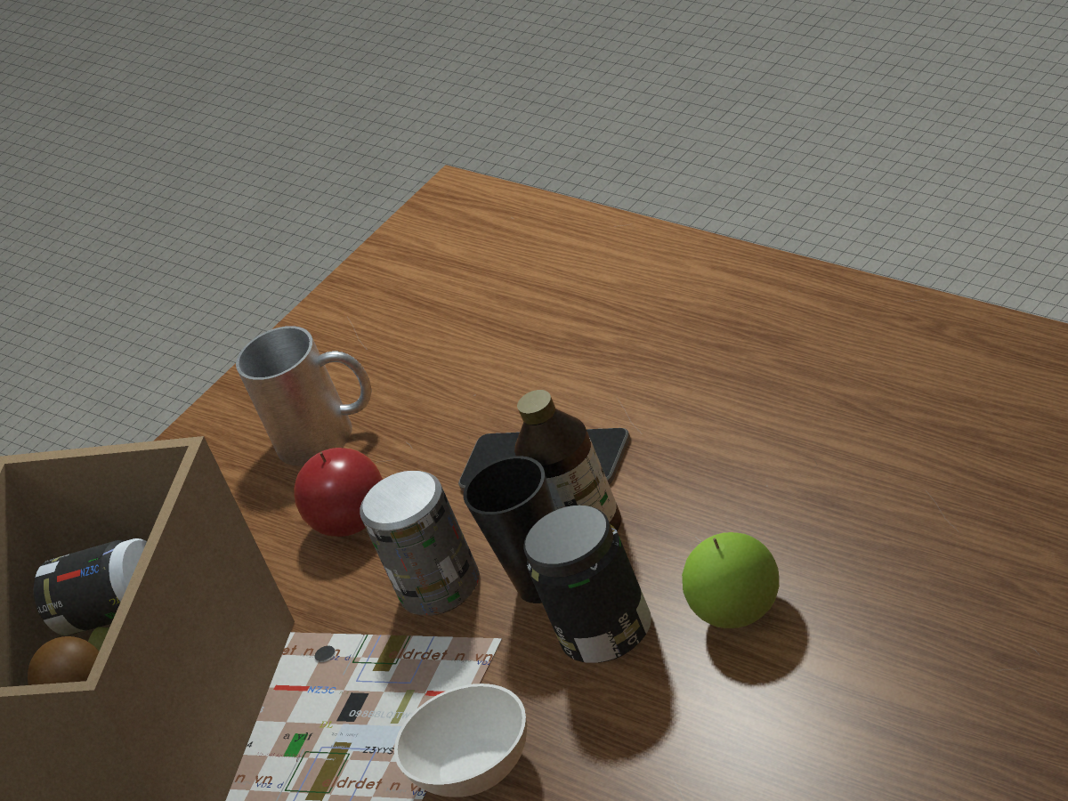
In this picture, how far from the camera is the jar at column 586, row 584? (in cm) Round it.
Answer:
305 cm.
More than 210 cm between the camera and the bottle at column 564, row 456? True or false?
Answer:
True.
is the surface at column 249, row 351 nearer to camera compared to the surface at column 37, row 724
True or false?
Answer:
False.
how much deeper in the frame is the surface at column 401, row 155 than the can at column 419, row 543
(in cm) Round it.
Answer:
216 cm.
